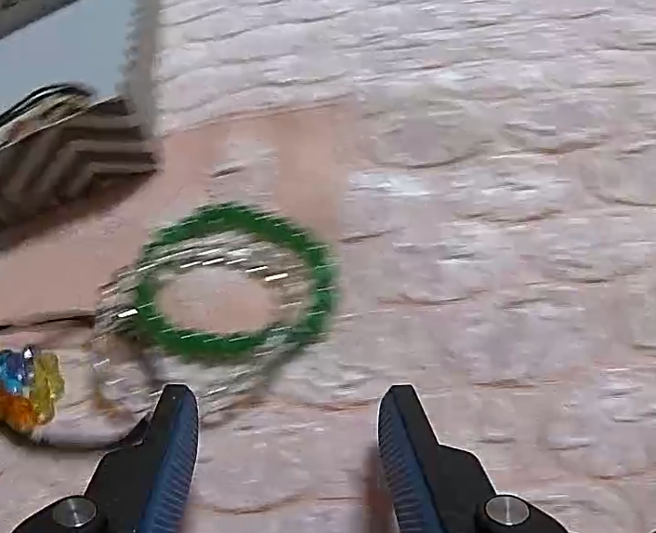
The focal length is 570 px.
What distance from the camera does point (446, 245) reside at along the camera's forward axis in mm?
163

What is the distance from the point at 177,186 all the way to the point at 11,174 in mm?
66

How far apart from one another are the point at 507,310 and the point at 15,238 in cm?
18.7

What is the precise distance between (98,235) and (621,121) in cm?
19.1

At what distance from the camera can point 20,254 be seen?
0.664 feet

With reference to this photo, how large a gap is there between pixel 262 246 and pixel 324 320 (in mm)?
34

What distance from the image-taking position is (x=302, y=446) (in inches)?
5.44

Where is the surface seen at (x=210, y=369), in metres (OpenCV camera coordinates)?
(-0.032, 0.029, 0.156)

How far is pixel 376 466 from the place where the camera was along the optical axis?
131 mm

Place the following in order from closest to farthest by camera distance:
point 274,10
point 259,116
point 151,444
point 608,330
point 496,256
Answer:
point 151,444, point 608,330, point 496,256, point 259,116, point 274,10

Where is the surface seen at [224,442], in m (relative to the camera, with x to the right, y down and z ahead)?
(-0.026, 0.046, 0.143)

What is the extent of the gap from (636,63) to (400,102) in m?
0.097

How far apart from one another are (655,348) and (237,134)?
0.162 m

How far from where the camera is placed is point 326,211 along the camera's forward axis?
0.593 feet

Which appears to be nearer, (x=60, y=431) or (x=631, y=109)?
(x=60, y=431)

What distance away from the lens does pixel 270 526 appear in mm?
127

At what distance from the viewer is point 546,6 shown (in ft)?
0.730

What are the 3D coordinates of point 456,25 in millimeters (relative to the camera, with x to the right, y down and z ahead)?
(56, -102, 225)

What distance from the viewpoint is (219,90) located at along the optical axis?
0.234 metres

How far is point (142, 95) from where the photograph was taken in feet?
0.678

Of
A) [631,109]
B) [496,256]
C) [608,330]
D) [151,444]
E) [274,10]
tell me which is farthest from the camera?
[274,10]

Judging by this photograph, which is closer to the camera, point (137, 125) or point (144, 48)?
point (137, 125)

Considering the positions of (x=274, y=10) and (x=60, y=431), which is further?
(x=274, y=10)
